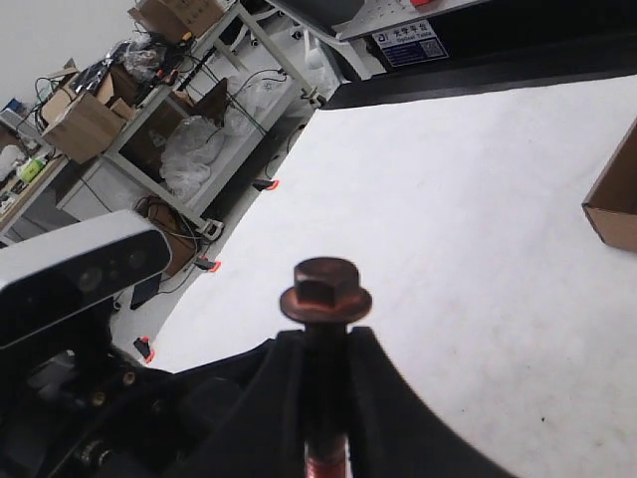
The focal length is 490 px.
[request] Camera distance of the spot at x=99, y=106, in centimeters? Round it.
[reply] about 200 centimeters
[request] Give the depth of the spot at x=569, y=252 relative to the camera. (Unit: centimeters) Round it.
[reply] about 39 centimeters
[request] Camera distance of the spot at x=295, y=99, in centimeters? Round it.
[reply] about 273 centimeters
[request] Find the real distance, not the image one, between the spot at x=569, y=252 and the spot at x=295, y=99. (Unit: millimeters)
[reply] about 2468 millimeters
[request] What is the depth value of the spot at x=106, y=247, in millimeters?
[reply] about 187 millimeters
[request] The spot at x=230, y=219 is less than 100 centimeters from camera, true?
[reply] no
